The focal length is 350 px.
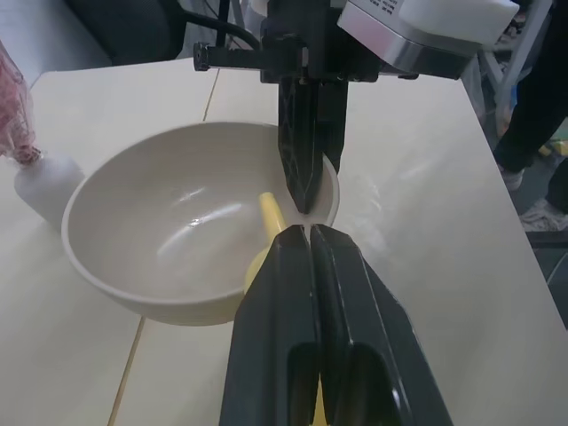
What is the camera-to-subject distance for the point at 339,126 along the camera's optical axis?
17.2cm

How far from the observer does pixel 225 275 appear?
0.190 m

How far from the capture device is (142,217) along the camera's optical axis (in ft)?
0.681

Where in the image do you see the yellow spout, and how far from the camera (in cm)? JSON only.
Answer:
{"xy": [270, 214], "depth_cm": 16.6}

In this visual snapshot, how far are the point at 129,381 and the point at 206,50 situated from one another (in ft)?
0.902

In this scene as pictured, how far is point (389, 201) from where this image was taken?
0.374 m

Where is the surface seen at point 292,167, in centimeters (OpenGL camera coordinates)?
(0.5, 2.6, -19.0)

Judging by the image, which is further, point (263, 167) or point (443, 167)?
point (443, 167)

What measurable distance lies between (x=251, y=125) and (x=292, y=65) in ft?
0.203

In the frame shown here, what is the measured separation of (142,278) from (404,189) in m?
0.292

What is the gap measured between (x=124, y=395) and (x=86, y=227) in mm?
190

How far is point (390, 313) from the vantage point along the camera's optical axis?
6.3cm

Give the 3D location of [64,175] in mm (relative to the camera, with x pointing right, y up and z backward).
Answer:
(-249, 44, -393)

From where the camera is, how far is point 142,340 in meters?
0.319

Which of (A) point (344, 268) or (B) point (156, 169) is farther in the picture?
(B) point (156, 169)

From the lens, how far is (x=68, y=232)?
157mm

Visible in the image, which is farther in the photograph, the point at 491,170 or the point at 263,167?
the point at 491,170

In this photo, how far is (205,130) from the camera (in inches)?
8.53
